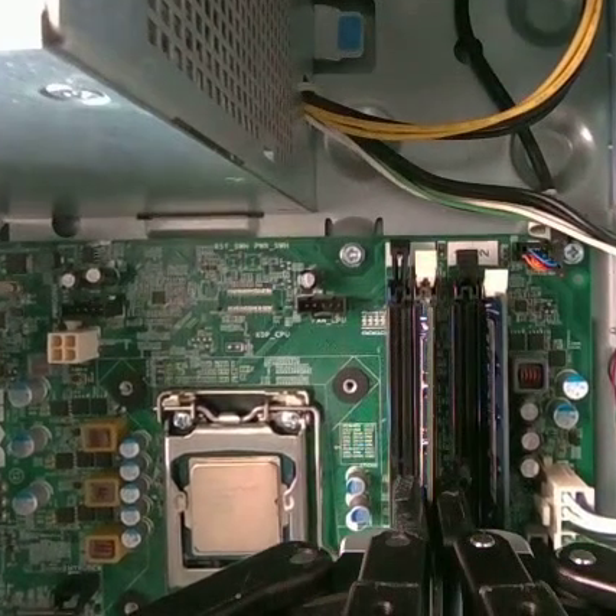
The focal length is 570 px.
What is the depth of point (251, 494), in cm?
18.4
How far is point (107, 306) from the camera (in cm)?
18.9
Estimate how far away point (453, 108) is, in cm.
19.8
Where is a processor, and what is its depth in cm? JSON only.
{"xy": [235, 504], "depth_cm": 18.4}
